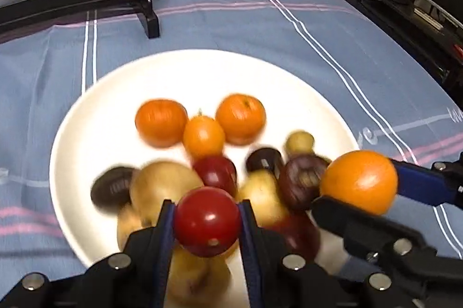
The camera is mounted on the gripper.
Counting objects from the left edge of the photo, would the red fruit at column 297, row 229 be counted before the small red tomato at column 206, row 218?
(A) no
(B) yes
(A)
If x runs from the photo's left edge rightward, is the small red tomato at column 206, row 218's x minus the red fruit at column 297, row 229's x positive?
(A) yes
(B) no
(B)
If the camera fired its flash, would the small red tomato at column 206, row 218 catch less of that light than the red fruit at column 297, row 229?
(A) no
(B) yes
(A)
